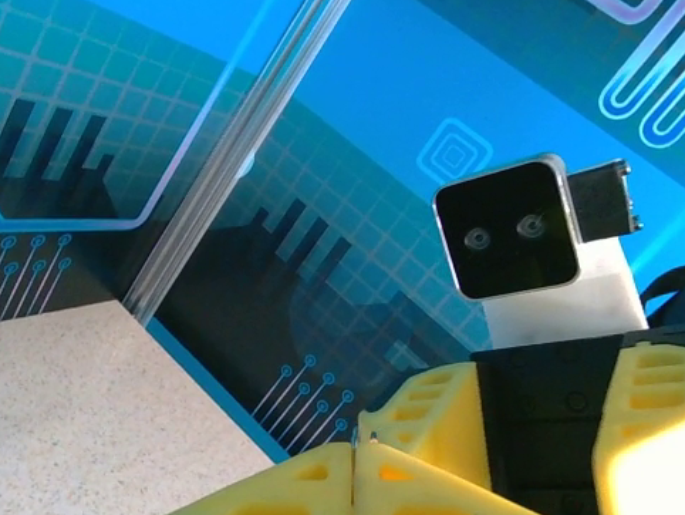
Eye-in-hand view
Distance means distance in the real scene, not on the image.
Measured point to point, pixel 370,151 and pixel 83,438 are 485 mm apart.
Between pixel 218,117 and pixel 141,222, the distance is 180 mm.
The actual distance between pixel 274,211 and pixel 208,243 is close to 127 mm.
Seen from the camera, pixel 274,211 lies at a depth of 790 mm.
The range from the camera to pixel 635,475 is 93 mm.
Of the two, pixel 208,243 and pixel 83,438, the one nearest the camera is pixel 83,438.
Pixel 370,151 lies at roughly 726 mm from the camera.
